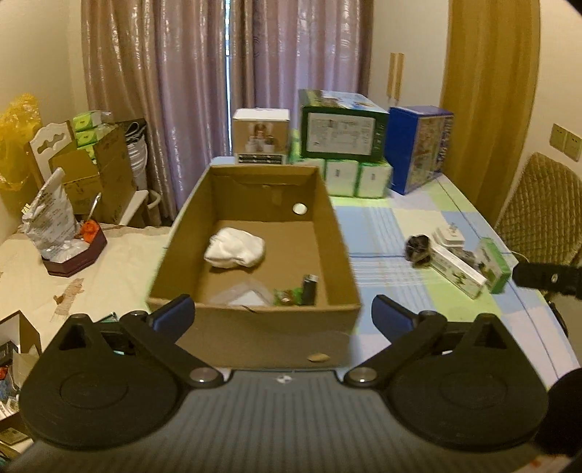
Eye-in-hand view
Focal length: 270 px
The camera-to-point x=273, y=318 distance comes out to 245 millimeters.
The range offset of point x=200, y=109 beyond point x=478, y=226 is 924 millimeters.
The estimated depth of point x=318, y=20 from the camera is 1196 millimeters.
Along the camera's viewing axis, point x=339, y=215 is 608 millimeters out.
